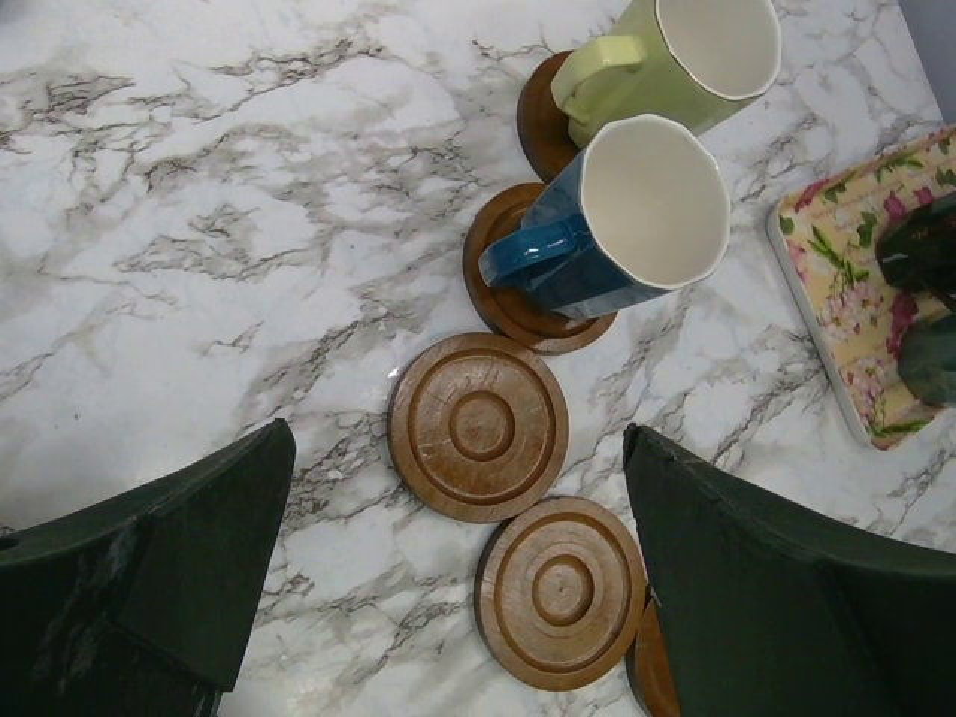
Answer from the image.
(1) Is the pale yellow-green ceramic mug seen at (684, 60) on the left or right of the gripper as seen in the photo?
A: right B: left
Solution: A: right
(2) Along the tool's pointing axis, how far past the tip is the pale yellow-green ceramic mug seen at (684, 60)?
A: 9.5 in B: 2.4 in C: 3.8 in D: 6.0 in
Solution: A: 9.5 in
